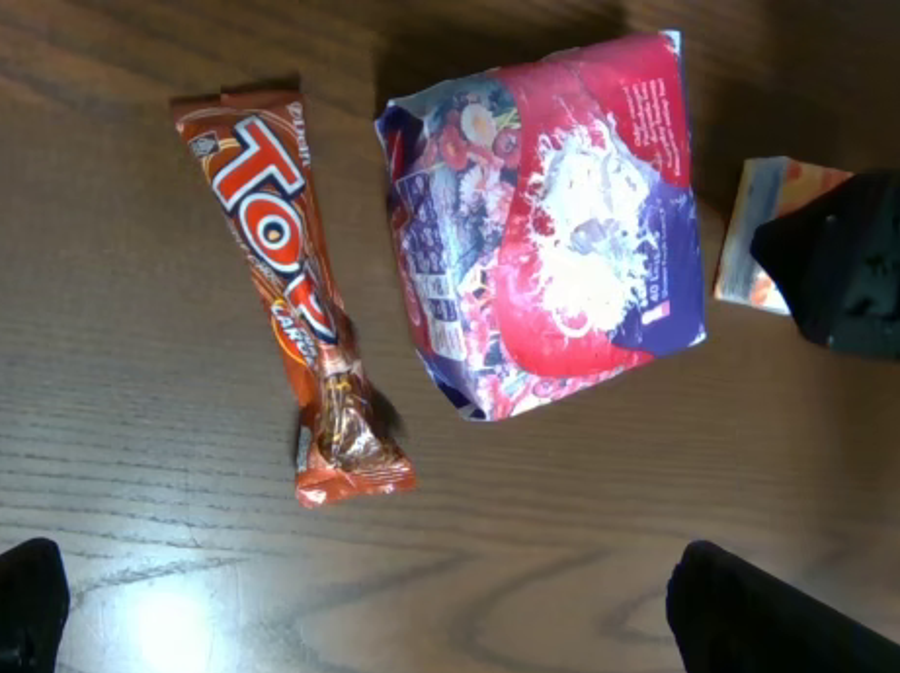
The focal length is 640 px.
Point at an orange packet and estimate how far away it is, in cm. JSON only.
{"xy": [241, 129], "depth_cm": 23.4}
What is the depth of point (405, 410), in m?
0.300
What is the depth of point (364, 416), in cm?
26.2
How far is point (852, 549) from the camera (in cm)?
41.9
